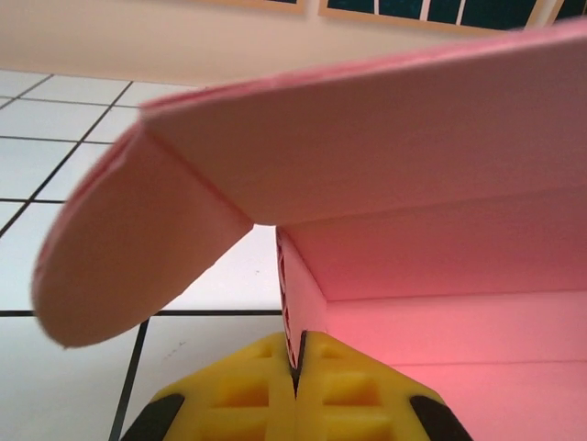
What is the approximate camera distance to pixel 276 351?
0.267ft

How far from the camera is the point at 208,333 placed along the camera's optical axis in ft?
0.603

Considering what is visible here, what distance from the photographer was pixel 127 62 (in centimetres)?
50.7

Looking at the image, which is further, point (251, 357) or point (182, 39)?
point (182, 39)

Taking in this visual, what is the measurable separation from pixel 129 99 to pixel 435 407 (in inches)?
18.51

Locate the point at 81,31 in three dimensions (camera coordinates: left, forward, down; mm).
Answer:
(283, 483, -256)

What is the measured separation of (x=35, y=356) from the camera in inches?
6.38

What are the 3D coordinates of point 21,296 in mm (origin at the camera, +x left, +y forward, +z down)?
(141, 188, 39)

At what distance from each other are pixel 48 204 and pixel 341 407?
26.7cm

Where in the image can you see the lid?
(413,156)

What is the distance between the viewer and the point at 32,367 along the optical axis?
0.519ft

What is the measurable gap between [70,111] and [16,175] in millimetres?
140

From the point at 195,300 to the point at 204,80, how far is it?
1.383 ft

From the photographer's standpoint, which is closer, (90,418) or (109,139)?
(90,418)

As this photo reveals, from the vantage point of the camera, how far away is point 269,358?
0.078 meters

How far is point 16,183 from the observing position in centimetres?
26.9

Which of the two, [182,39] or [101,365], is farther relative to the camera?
[182,39]

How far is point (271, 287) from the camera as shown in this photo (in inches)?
8.37
